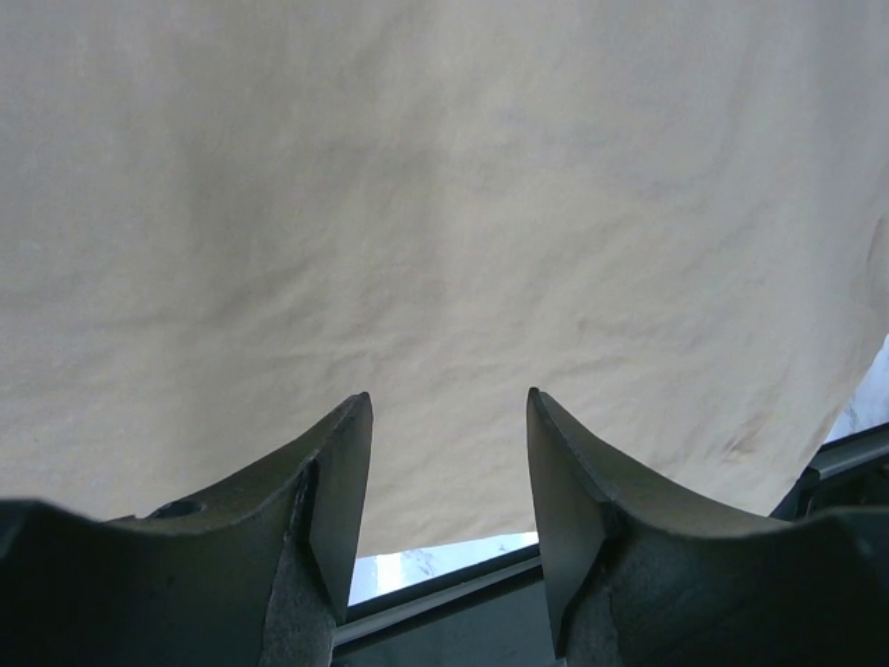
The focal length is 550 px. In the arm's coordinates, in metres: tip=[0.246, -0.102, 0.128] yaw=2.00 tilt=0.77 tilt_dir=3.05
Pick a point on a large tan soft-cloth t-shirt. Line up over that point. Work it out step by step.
Large tan soft-cloth t-shirt: at (275, 207)
Where the gripper would land: (339, 323)
Error right in the picture ≈ -0.025 m
Error up in the picture ≈ 0.053 m
Picture right, in the arm's axes = (cos(yaw), sin(yaw)) = (cos(2.00), sin(2.00)) = (-0.416, 0.909)
Picture up, in the arm's axes = (-sin(yaw), cos(yaw)) = (-0.909, -0.416)
Move = error right × picture right + error up × picture up = -0.025 × (-0.416, 0.909) + 0.053 × (-0.909, -0.416) = (-0.038, -0.045) m
New position = tip + move = (0.246, -0.102) + (-0.038, -0.045) = (0.208, -0.147) m
Length of the move = √((-0.038)² + (-0.045)²) = 0.059 m
Lined up before moving (within 0.02 m)? 0.059 ≥ 0.02, so no
